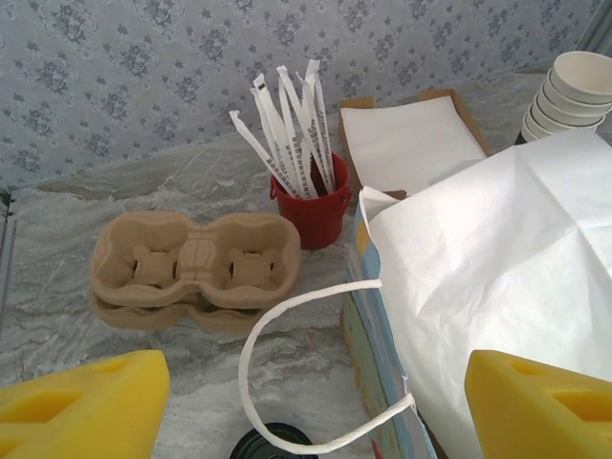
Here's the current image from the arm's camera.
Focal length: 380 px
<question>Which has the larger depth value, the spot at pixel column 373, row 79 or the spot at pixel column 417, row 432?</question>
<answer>The spot at pixel column 373, row 79.</answer>
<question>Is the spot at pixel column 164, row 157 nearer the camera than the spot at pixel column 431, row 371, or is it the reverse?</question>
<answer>The spot at pixel column 431, row 371.</answer>
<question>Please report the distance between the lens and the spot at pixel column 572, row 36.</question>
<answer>Around 78.2 centimeters.</answer>
